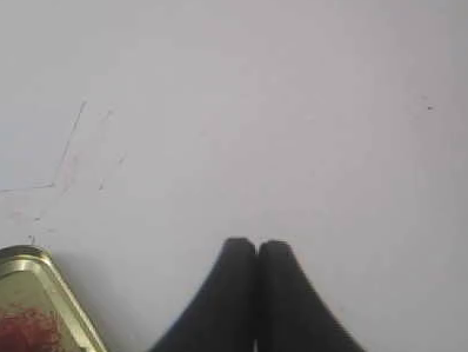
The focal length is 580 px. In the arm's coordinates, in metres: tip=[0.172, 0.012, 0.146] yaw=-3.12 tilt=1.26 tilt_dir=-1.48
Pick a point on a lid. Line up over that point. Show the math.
Lid: at (71, 310)
Where the gripper would land: below the image
Offset right in the image ≈ -0.127 m
Offset up in the image ≈ 0.109 m
Image right, in the arm's axes = (cos(yaw), sin(yaw)) = (cos(-3.12), sin(-3.12)) = (-1.000, -0.022)
Image up, in the arm's axes = (-sin(yaw), cos(yaw)) = (0.022, -1.000)
Move = offset right × image right + offset up × image up = -0.127 × (-1.000, -0.022) + 0.109 × (0.022, -1.000) = (0.129, -0.106) m
New position = tip + move = (0.172, 0.012) + (0.129, -0.106) = (0.301, -0.094) m
Length of the move = √(0.129² + (-0.106)²) = 0.167 m
Lined up already (within 0.02 m)? 0.167 ≥ 0.02, so no
